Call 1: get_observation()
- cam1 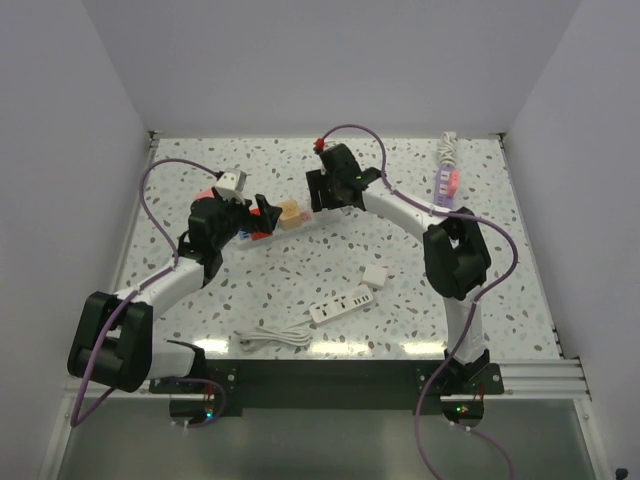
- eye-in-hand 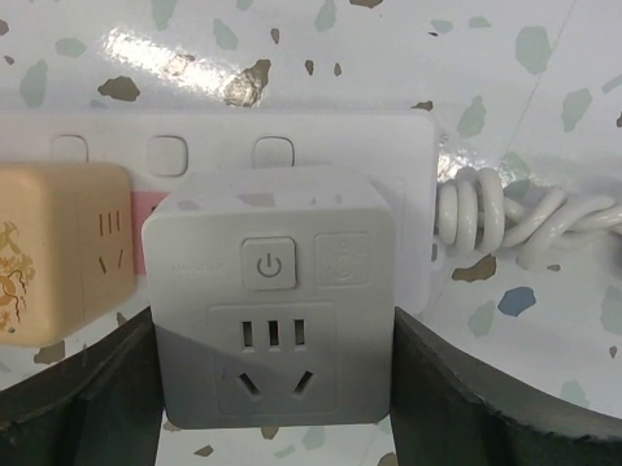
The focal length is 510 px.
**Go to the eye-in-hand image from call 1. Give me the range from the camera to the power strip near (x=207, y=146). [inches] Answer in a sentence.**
The estimated depth of the power strip near (x=207, y=146) from the camera is 7.8 in.

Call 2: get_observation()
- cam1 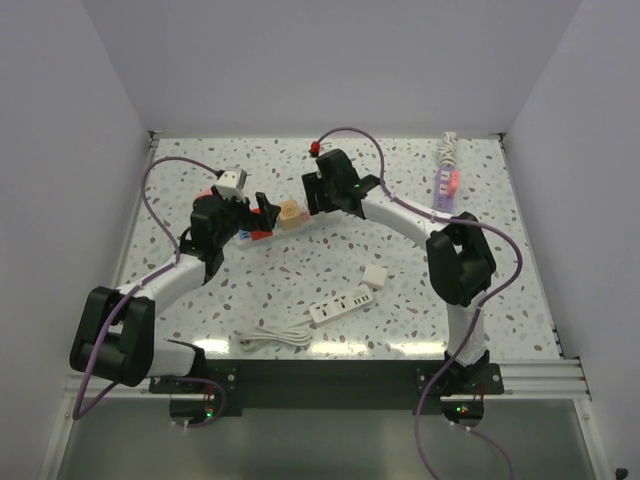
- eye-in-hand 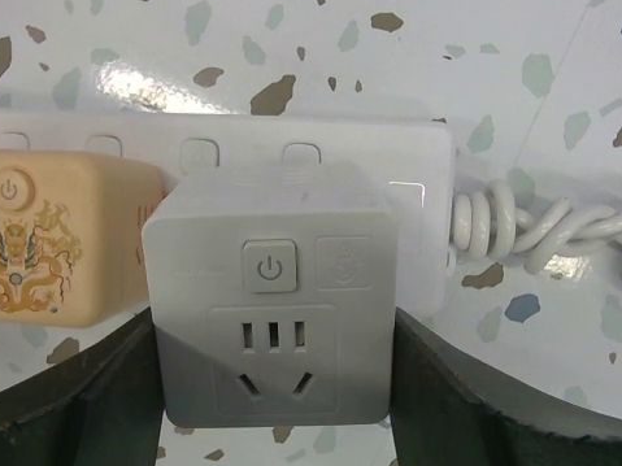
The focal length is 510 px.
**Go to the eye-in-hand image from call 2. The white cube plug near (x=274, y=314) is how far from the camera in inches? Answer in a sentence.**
The white cube plug near (x=274, y=314) is at a depth of 4.8 in.

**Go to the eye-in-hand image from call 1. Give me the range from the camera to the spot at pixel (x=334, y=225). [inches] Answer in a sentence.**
The depth of the spot at pixel (x=334, y=225) is 4.6 in.

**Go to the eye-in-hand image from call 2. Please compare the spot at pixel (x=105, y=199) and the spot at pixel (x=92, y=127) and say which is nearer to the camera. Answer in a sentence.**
For the spot at pixel (x=105, y=199) versus the spot at pixel (x=92, y=127), closer to the camera is the spot at pixel (x=105, y=199).

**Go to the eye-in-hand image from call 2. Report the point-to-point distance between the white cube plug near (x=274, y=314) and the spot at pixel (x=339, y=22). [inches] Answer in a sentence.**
A string stretched from the white cube plug near (x=274, y=314) to the spot at pixel (x=339, y=22) would measure 6.4 in.

